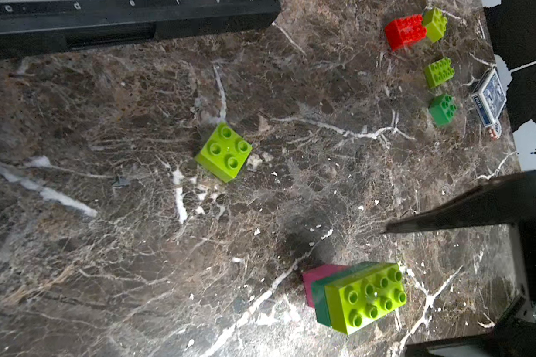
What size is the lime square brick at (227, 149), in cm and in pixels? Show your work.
Real size ≈ 3.5 cm
Edge pixels: (211, 172), (238, 135)
Size in pixels = √((238 − 211)² + (172 − 135)²) = 46 px
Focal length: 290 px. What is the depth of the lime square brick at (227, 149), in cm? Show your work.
Depth = focal length × real size ÷ size in pixels = 290 × 3.5 ÷ 46 = 22.1 cm
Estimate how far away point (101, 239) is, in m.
0.19
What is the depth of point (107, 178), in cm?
20.0
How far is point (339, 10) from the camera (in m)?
0.35
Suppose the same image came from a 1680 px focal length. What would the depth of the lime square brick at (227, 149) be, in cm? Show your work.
Depth = focal length × real size ÷ size in pixels = 1680 × 3.5 ÷ 46 = 127.8 cm
